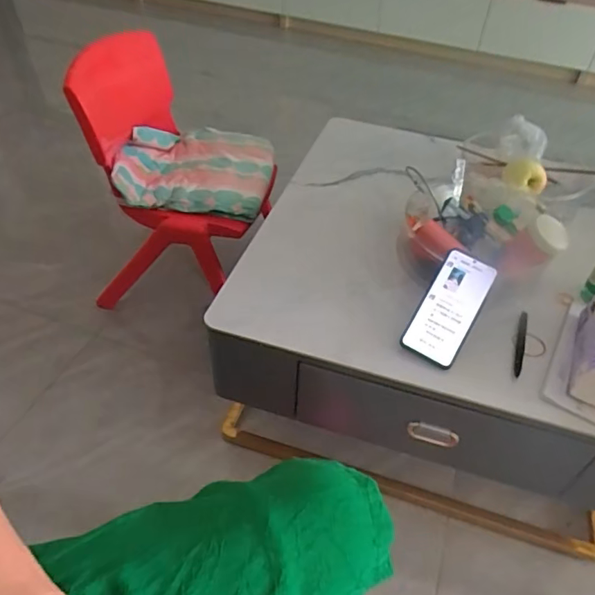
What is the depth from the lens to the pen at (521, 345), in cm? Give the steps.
Edge pixels: (524, 311), (516, 378)
True size parallel to the image plane ≈ 9.6 cm
Size in pixels = sqrt((524 - 516)^2 + (378 - 311)^2) = 67 px
Focal length ≈ 500 px
Depth = focal length * true size / size in pixels = 500 * 9.6 / 67 = 71.6 cm
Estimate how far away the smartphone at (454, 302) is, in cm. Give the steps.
Edge pixels: (475, 258), (422, 357)
True size parallel to the image plane ≈ 15.8 cm
Size in pixels = sqrt((475 - 422)^2 + (357 - 258)^2) = 112 px
Depth = focal length * true size / size in pixels = 500 * 15.8 / 112 = 70.5 cm
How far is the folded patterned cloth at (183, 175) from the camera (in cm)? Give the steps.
Edge pixels: (114, 159), (272, 180)
True size parallel to the image plane ≈ 33.4 cm
Size in pixels = sqrt((272 - 114)^2 + (180 - 159)^2) = 159 px
Depth = focal length * true size / size in pixels = 500 * 33.4 / 159 = 105.0 cm
